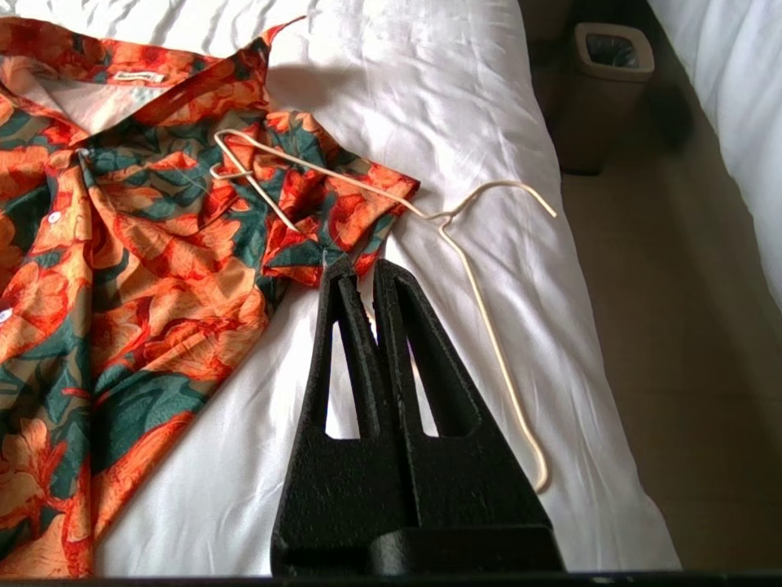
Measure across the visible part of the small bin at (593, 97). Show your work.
Physical size ≈ 17.3 cm
Edge pixels: (562, 89), (631, 108)
Size in pixels = √((631 − 562)² + (108 − 89)²) = 72 px
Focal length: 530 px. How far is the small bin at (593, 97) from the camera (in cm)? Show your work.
Depth = focal length × physical size / size in pixels = 530 × 17.3 / 72 = 127.3 cm
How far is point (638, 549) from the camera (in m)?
0.310
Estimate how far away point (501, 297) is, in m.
0.424
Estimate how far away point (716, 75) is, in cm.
108.1
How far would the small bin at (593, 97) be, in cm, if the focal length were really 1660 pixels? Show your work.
Depth = focal length × physical size / size in pixels = 1660 × 17.3 / 72 = 398.9 cm
